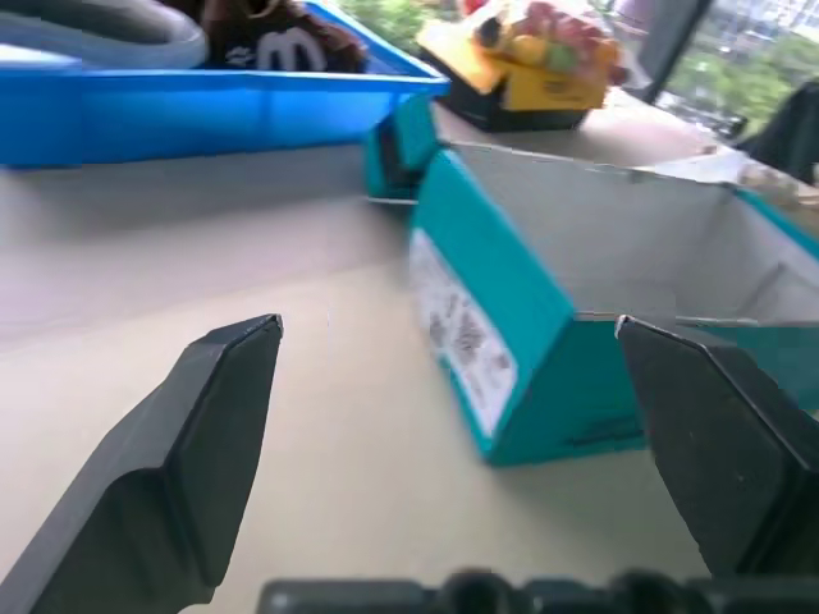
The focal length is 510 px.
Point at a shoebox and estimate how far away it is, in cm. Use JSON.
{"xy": [499, 95], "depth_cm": 51.8}
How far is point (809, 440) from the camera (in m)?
0.063
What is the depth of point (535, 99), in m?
0.530
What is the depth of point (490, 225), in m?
0.210
